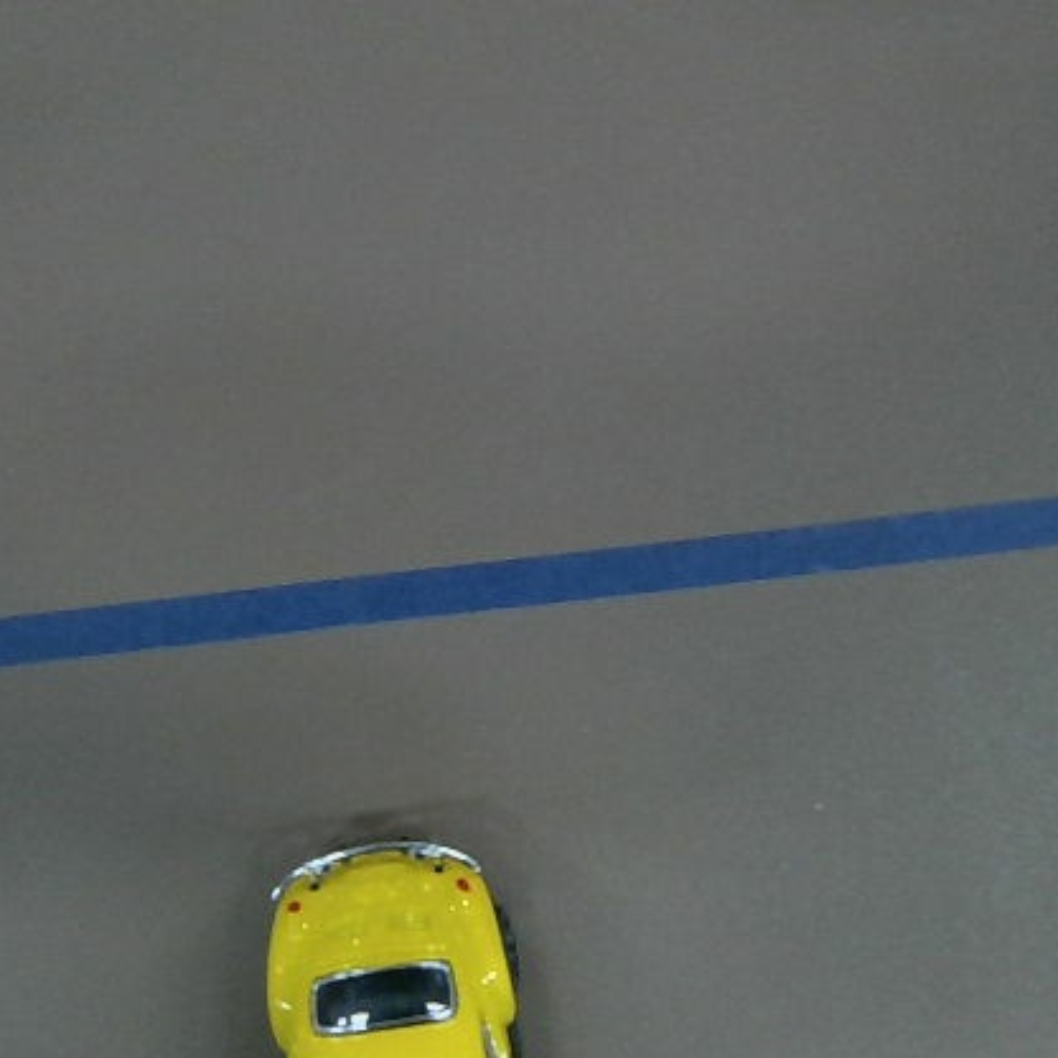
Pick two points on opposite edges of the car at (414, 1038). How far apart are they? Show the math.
Actual size ≈ 4.2 cm
Endpoints: (287, 1056), (516, 1024)
Size in pixels = √((516 − 287)² + (1056 − 1024)²) = 231 px
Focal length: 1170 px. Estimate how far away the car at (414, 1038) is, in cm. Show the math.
Depth = focal length × actual size / size in pixels = 1170 × 4.2 / 231 = 21.3 cm
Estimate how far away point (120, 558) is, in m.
0.241
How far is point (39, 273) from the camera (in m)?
0.241
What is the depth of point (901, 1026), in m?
0.239
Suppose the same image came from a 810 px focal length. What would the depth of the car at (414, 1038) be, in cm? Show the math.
Depth = focal length × actual size / size in pixels = 810 × 4.2 / 231 = 14.7 cm
